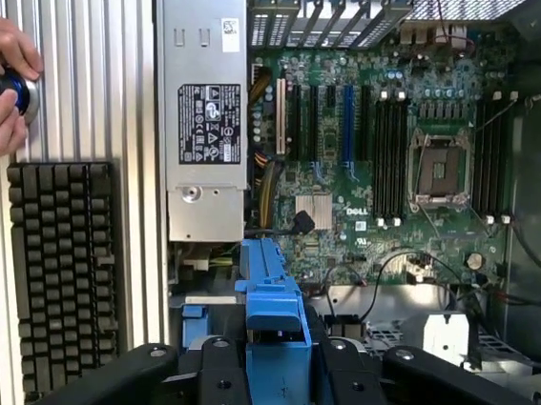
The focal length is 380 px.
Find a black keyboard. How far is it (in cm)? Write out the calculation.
Location: (61, 200)
Edges: (16, 283), (113, 278)
Size in the image = √((113 - 16)² + (283 - 278)²) = 97 px
True size ≈ 11.8 cm
Depth = focal length × true size / size in the image = 380 × 11.8 / 97 = 46.2 cm
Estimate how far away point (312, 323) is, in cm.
12.8
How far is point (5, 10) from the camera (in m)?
0.455
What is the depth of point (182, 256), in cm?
35.5
